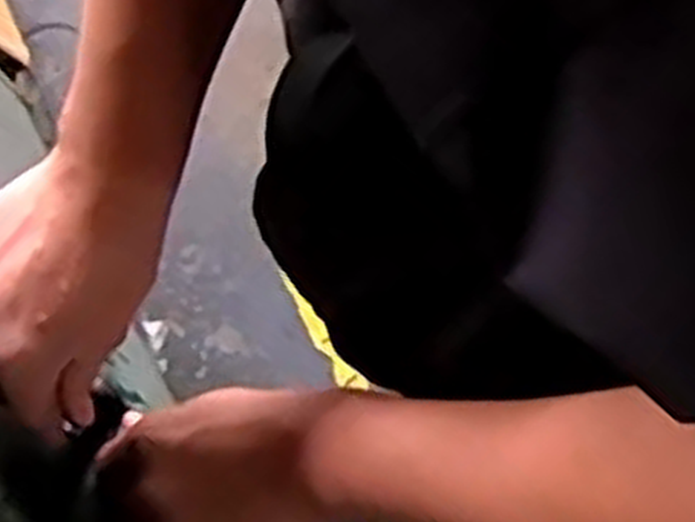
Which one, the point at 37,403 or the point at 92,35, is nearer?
the point at 92,35

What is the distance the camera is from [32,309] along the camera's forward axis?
469 millimetres

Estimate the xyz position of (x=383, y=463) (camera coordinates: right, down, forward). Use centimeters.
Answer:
(1.4, 7.8, 45.5)

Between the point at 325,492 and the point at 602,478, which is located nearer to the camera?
the point at 602,478

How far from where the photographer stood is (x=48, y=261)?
1.552 feet

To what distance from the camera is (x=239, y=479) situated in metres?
0.517

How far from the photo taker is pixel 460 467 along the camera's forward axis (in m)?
0.425

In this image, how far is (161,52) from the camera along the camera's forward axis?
1.494 feet

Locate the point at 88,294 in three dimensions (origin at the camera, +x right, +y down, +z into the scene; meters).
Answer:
(-0.106, 0.013, 0.481)

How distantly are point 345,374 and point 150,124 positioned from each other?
989 millimetres

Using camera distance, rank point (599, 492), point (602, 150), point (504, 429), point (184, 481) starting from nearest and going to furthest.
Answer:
point (602, 150)
point (599, 492)
point (504, 429)
point (184, 481)

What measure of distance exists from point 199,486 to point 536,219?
269 mm

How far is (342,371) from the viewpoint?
1.437 metres

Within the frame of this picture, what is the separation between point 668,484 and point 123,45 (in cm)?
25.5

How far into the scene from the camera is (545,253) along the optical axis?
11.88 inches

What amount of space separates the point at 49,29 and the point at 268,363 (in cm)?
51.2

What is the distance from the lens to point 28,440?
542 mm

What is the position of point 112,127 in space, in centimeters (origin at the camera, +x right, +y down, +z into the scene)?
(-9.2, -5.3, 46.1)

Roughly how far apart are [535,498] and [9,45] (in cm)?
115.0

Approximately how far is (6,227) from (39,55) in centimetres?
106.5

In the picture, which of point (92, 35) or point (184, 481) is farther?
point (184, 481)

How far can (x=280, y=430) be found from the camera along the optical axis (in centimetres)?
51.4

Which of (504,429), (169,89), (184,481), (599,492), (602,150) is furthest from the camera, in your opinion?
(184,481)
